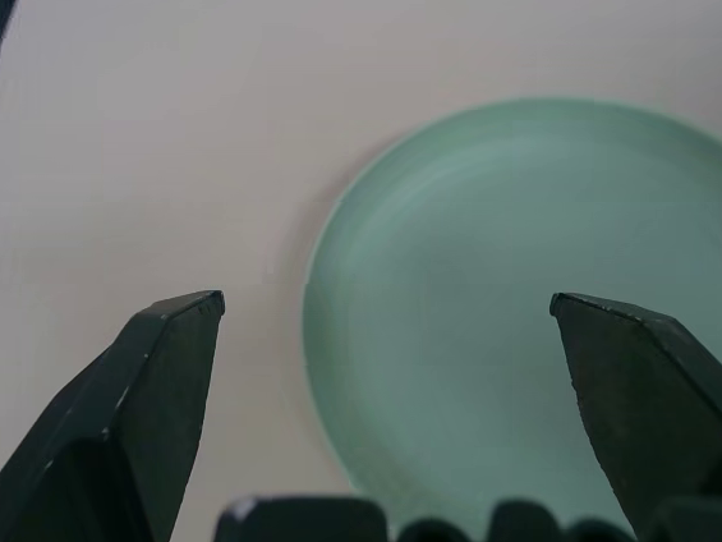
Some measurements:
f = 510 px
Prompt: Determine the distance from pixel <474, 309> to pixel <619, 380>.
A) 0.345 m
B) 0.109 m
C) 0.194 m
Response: B

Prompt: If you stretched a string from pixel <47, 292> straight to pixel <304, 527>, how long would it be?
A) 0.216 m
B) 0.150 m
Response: A

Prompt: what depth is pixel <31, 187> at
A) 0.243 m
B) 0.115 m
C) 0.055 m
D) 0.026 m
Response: A

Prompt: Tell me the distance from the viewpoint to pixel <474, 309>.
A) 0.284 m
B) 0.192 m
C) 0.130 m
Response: B

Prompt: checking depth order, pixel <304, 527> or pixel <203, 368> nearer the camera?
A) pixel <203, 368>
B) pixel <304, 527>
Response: B

